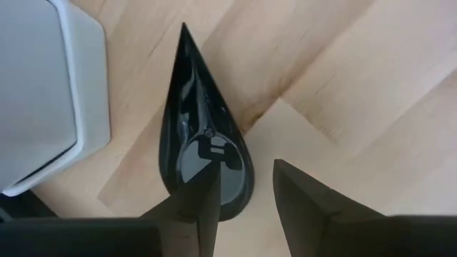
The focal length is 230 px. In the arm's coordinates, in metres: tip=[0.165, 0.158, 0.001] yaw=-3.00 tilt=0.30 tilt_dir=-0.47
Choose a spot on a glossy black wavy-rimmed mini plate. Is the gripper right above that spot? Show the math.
Glossy black wavy-rimmed mini plate: at (202, 140)
Going straight down, the gripper lands at: (249, 169)
Gap right in the image: about -0.019 m
Gap up in the image: about 0.016 m
Image right, in the arm's axes = (cos(yaw), sin(yaw)) = (cos(-3.00), sin(-3.00)) = (-0.990, -0.141)
Image up, in the arm's axes = (-sin(yaw), cos(yaw)) = (0.141, -0.990)
Move = gap right * image right + gap up * image up = -0.019 * (-0.990, -0.141) + 0.016 * (0.141, -0.990) = (0.021, -0.013) m
New position = tip + move = (0.165, 0.158) + (0.021, -0.013) = (0.186, 0.145) m
Distance to move = sqrt(0.021^2 + (-0.013)^2) = 0.025 m
Lined up (within 0.02 m)? 0.025 >= 0.02, so no
